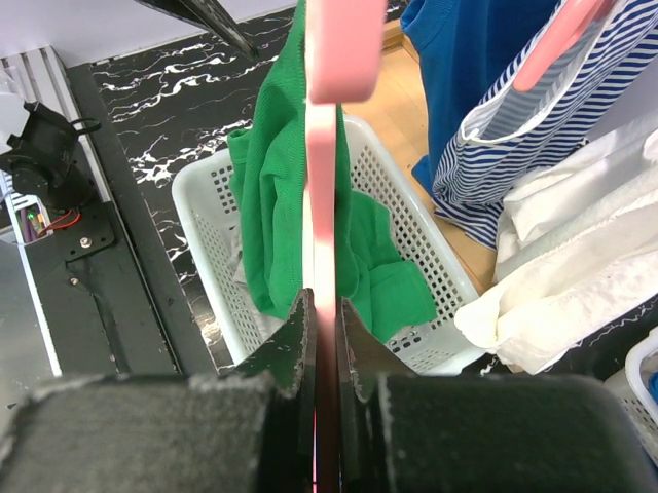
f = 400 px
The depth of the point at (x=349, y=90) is 2.5 in.
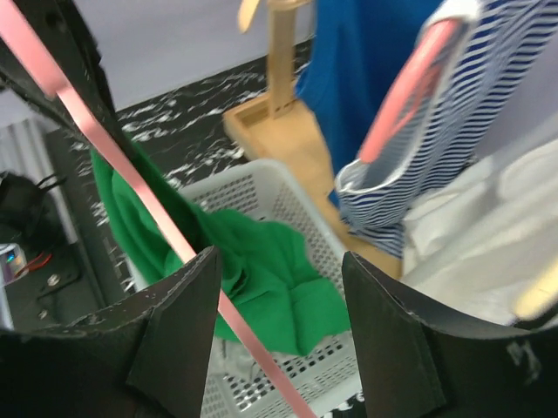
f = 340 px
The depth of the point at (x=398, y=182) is 13.2 in.
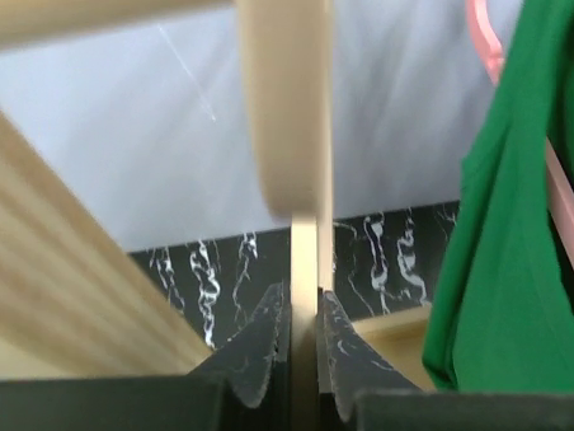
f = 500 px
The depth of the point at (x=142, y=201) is 22.9 in.
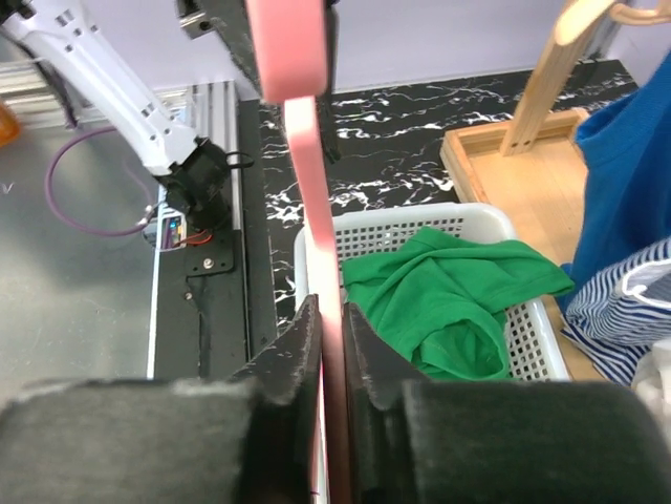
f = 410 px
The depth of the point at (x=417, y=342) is 17.1 in.
